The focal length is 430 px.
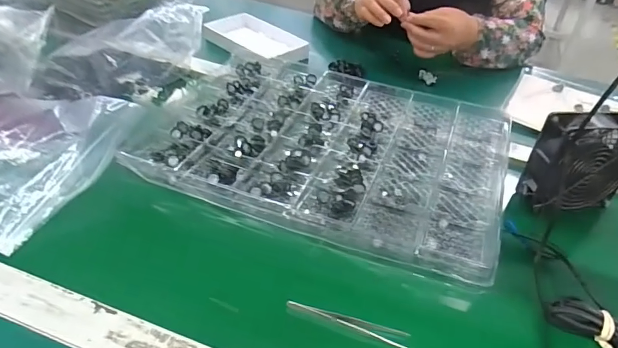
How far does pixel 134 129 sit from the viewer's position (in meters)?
0.555

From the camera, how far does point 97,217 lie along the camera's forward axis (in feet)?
1.698

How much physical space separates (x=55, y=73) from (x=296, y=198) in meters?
0.429

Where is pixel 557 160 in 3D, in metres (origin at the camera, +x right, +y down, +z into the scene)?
(0.286, -0.016, 0.467)

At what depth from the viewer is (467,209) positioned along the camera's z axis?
0.491m

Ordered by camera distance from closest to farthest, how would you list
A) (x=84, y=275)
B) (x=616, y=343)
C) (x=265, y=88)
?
(x=616, y=343), (x=84, y=275), (x=265, y=88)

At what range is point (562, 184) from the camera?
1.587 ft

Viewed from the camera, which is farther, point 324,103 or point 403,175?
point 324,103

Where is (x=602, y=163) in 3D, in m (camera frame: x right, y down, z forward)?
(0.349, -0.013, 0.477)

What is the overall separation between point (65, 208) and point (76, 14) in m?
0.480

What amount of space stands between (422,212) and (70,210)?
386 millimetres

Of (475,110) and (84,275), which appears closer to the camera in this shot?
(84,275)

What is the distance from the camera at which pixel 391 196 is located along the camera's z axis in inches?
19.79

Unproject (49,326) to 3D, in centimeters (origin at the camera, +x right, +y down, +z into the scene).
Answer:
(-21.7, 12.9, 37.9)

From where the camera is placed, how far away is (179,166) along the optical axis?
0.521 m

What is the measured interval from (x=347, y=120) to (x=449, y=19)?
260 mm

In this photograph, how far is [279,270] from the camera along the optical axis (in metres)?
0.668

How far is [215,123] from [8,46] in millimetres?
317

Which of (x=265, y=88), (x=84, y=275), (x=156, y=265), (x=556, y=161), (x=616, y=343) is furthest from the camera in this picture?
(x=265, y=88)

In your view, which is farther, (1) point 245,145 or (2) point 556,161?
(1) point 245,145

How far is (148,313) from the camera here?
0.600 m

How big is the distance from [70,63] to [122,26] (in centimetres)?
11.1

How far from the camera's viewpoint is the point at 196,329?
65.0 centimetres
